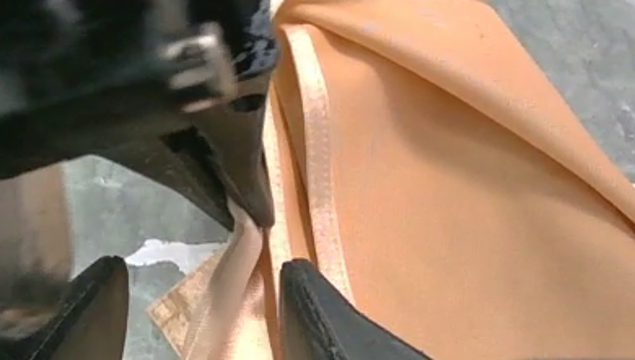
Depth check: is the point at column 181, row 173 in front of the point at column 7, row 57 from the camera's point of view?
nope

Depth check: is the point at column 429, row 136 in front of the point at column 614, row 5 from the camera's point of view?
yep

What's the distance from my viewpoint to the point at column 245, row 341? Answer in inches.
8.2

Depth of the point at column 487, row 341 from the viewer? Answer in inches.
7.9

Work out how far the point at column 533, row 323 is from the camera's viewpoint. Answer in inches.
8.0

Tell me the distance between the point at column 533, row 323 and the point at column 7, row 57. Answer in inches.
7.3

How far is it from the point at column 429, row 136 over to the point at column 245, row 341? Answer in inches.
3.4

